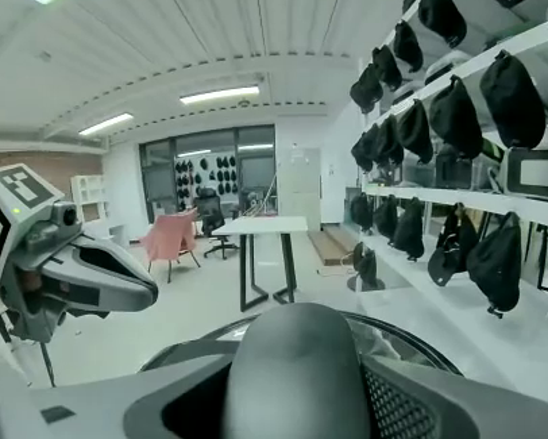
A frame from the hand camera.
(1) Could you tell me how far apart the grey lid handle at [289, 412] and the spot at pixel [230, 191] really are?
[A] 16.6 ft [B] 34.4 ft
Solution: A
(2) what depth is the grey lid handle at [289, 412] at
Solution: 0.2 ft
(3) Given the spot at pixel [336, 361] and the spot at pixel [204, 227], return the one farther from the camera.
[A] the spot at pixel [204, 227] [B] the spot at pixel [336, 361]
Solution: A
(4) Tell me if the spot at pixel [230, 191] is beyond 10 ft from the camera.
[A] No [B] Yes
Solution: B
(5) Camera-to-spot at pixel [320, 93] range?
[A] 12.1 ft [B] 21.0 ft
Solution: A
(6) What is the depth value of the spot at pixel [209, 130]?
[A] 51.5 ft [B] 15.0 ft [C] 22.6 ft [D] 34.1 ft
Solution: B
